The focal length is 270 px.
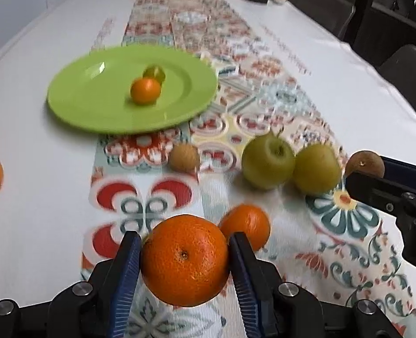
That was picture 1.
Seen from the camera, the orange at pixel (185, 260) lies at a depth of 0.098m.
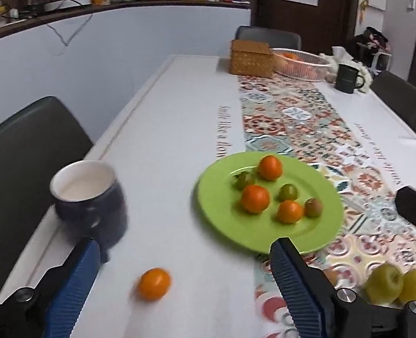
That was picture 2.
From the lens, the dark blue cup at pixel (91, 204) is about 0.262m away.
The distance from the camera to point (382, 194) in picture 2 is 0.429m.
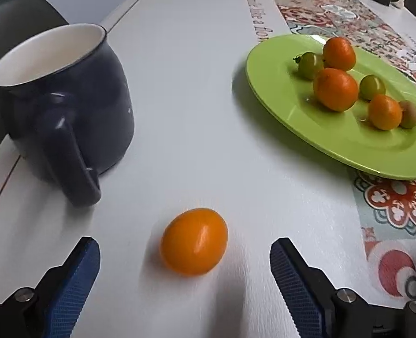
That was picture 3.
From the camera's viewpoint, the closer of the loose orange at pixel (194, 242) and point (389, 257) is the loose orange at pixel (194, 242).
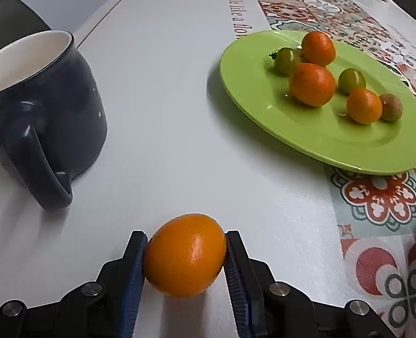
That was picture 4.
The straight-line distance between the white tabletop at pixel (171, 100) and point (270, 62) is 0.115m.
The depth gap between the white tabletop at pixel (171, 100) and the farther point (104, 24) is 0.125m.
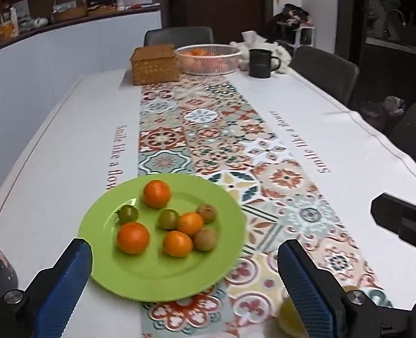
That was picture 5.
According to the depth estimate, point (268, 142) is 0.546m from the camera.
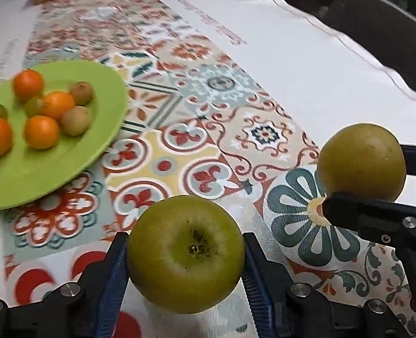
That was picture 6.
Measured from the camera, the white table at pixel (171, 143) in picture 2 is 0.523m away.
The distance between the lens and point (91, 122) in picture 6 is 0.231m.
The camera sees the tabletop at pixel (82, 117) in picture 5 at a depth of 0.679m.
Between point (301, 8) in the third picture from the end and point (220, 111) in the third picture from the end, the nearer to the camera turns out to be point (220, 111) in the third picture from the end.
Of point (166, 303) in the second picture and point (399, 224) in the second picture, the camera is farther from point (399, 224) in the second picture.
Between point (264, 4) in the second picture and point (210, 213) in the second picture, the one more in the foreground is point (210, 213) in the second picture.
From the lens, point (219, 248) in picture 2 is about 0.326m away.
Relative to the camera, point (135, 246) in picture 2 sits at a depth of 0.319m.
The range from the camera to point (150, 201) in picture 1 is 0.226m.
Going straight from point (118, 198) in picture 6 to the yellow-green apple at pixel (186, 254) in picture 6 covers 0.116m.
